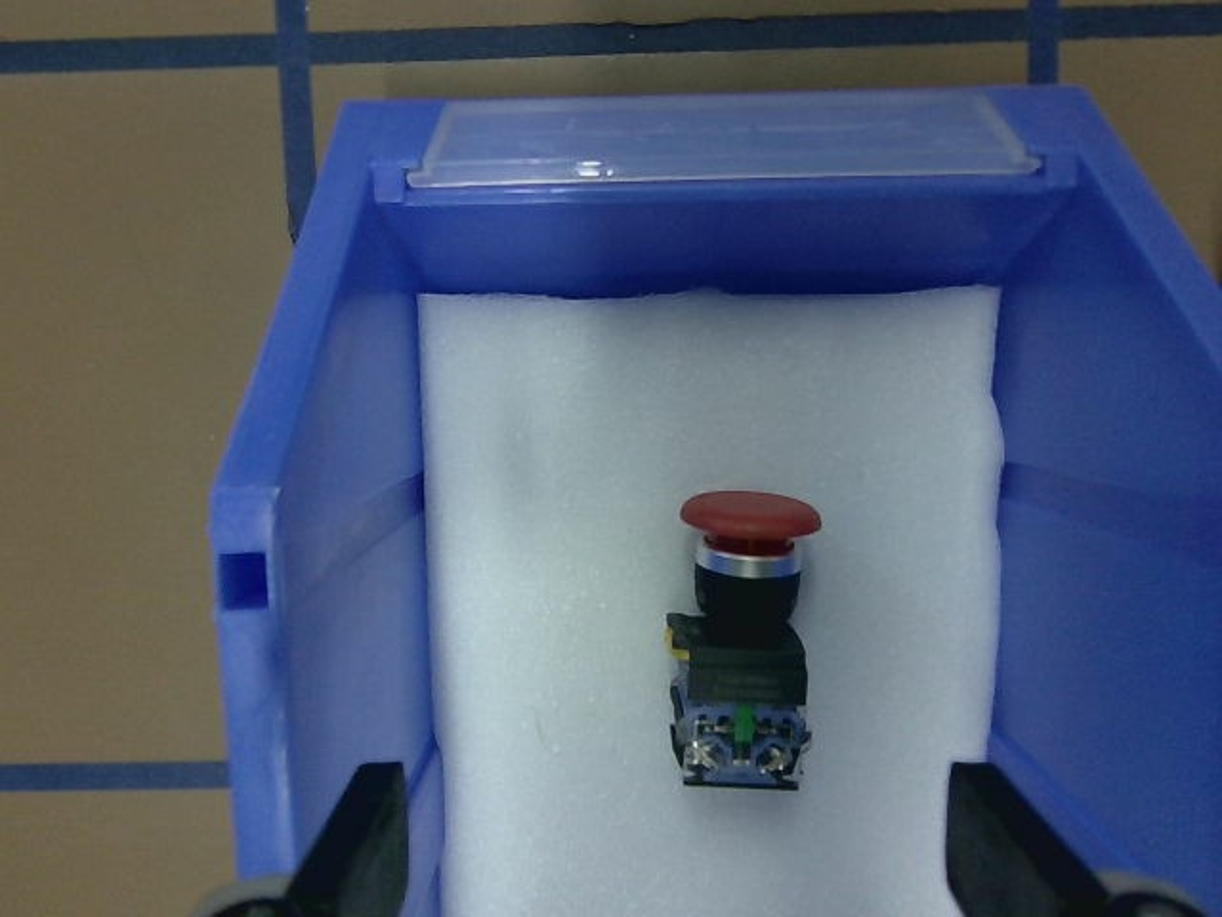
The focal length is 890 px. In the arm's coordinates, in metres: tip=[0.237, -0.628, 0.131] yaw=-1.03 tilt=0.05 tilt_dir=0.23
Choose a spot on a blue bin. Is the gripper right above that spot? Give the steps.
Blue bin: at (1045, 211)
Spot straight below the gripper: (654, 627)
Error right in the picture ≈ 0.101 m
Error up in the picture ≈ 0.116 m
Picture right, in the arm's axes = (cos(yaw), sin(yaw)) = (cos(-1.03), sin(-1.03)) = (0.515, -0.857)
Picture up, in the arm's axes = (-sin(yaw), cos(yaw)) = (0.857, 0.515)
Move = error right × picture right + error up × picture up = 0.101 × (0.515, -0.857) + 0.116 × (0.857, 0.515) = (0.151, -0.027) m
Goal = tip + move = (0.237, -0.628) + (0.151, -0.027) = (0.388, -0.655) m
Length of the move = √(0.151² + (-0.027)²) = 0.153 m
Lined up (within 0.02 m)? 0.153 ≥ 0.02, so no
